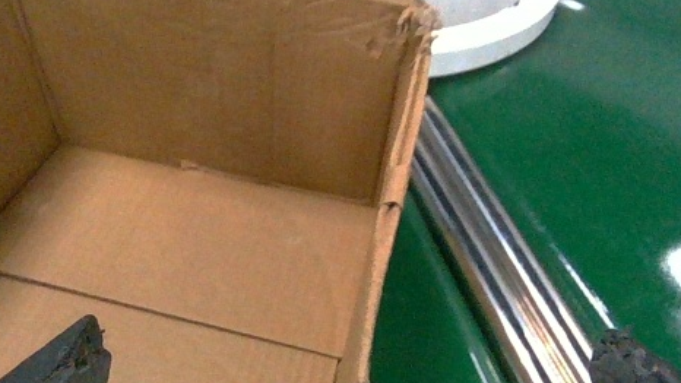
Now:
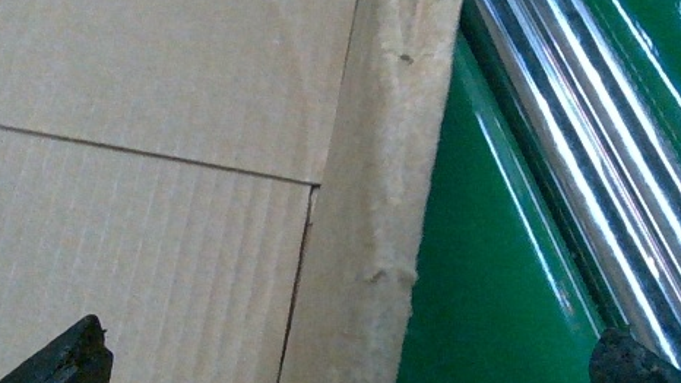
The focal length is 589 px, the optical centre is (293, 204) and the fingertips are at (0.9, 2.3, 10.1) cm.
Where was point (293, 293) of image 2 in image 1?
out of view
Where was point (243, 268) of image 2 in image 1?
out of view
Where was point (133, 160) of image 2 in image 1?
[228, 336]
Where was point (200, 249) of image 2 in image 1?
out of view
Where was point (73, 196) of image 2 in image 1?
[190, 356]
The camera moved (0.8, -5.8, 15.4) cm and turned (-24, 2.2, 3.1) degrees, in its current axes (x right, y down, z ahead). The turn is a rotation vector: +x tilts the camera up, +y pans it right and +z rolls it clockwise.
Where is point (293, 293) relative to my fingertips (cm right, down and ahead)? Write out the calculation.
Same point in image 1: out of view, so can't triangulate
Depth by eye ≈ 22.9 cm
Right of the camera = (x - centre x) · depth / focal length = (293 - 293) · 22.9 / 589 = 0.0 cm
Down from the camera = (y - centre y) · depth / focal length = (293 - 204) · 22.9 / 589 = 3.5 cm
From the fingertips = (right, down, depth) - fingertips = (0.0, 3.5, 22.9) - (0.9, 2.3, 10.1) = (-0.9, 1.2, 12.8) cm
Between the fingers? no
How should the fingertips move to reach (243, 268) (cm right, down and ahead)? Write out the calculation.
Same point in image 1: out of view, so can't triangulate
Depth by eye ≈ 23.1 cm
Right of the camera = (x - centre x) · depth / focal length = (243 - 293) · 23.1 / 589 = -2.0 cm
Down from the camera = (y - centre y) · depth / focal length = (268 - 204) · 23.1 / 589 = 2.5 cm
From the fingertips = (right, down, depth) - fingertips = (-2.0, 2.5, 23.1) - (0.9, 2.3, 10.1) = (-2.9, 0.2, 13.0) cm
Between the fingers? no
